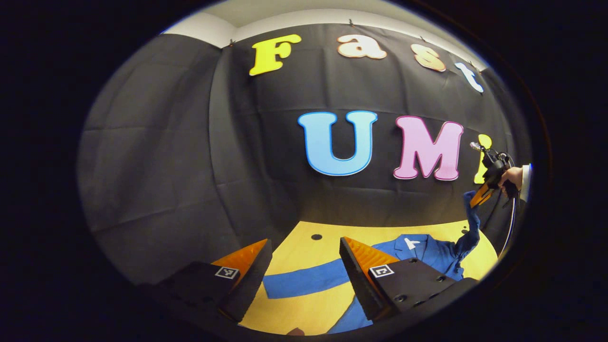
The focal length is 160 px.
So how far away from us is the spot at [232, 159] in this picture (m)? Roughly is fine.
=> Close to 0.69 m.
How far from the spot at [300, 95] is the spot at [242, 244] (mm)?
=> roughly 906 mm
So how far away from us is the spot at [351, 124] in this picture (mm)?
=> I'd say 566 mm.
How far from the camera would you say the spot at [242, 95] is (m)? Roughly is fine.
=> About 0.65 m.
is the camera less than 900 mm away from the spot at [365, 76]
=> yes
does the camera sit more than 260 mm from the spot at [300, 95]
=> yes
